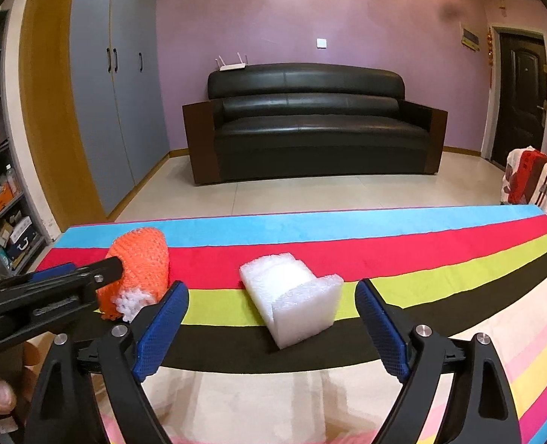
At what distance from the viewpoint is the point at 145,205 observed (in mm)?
1296

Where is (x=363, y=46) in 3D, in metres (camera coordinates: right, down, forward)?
(0.834, -1.626, 1.566)

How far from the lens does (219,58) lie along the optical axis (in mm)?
1617

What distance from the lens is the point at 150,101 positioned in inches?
60.98

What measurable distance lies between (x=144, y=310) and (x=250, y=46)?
2160mm

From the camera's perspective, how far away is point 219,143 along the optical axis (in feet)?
4.301

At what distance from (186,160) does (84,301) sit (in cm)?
203.2

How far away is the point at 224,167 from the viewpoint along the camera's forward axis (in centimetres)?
140.6

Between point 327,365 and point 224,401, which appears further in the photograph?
point 327,365

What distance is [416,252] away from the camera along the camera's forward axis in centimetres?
24.2

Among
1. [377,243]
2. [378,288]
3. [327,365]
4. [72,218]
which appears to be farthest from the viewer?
[72,218]

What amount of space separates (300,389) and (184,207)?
4.082 ft

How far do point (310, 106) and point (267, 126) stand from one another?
0.518m

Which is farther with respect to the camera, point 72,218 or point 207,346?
point 72,218

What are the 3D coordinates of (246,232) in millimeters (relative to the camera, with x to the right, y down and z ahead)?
(-35, 13, 295)

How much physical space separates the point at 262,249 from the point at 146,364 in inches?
8.19

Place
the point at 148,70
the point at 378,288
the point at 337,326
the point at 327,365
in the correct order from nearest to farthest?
the point at 327,365 < the point at 337,326 < the point at 378,288 < the point at 148,70

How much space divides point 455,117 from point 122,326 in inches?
122.74

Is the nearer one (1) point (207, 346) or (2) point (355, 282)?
(1) point (207, 346)

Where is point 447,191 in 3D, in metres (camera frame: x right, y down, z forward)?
(1.240, -0.219, 1.301)

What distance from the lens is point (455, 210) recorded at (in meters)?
0.313

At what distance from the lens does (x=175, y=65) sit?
160.1 cm

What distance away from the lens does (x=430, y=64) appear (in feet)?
5.181
